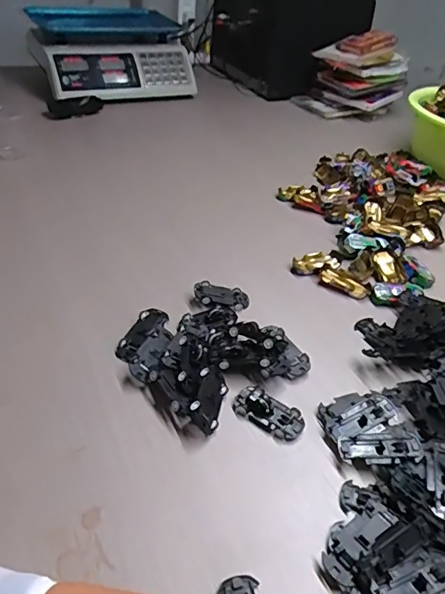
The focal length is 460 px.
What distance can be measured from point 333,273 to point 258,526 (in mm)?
337

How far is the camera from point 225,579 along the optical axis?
0.308 m

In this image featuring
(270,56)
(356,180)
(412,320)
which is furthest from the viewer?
(270,56)

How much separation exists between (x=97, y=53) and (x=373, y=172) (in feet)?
2.053

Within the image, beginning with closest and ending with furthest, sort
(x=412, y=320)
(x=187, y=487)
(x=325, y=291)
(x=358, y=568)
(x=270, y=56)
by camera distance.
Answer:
(x=358, y=568)
(x=187, y=487)
(x=412, y=320)
(x=325, y=291)
(x=270, y=56)

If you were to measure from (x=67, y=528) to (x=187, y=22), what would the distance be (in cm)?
123.5

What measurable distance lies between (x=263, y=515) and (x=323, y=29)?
1234 mm

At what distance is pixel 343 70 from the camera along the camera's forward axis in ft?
3.513

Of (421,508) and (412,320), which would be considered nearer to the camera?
(421,508)

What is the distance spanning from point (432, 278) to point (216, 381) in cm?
33.6

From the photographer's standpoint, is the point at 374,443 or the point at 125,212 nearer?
the point at 374,443

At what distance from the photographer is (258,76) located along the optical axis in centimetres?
117.9

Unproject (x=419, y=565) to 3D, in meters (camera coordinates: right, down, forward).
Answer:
(0.134, 0.183, 0.314)

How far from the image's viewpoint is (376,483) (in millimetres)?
372

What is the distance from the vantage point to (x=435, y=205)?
0.761 meters

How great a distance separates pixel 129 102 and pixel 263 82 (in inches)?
14.07

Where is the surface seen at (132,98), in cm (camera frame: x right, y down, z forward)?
(-20.4, -44.8, 104.6)

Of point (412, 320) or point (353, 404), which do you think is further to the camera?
point (412, 320)

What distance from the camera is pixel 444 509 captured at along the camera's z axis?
34.1cm

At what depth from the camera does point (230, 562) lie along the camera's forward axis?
0.315m

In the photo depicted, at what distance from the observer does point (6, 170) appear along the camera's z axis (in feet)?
2.793

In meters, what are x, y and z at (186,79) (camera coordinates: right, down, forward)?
(-0.086, -0.516, 1.098)

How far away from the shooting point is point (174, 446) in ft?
1.287
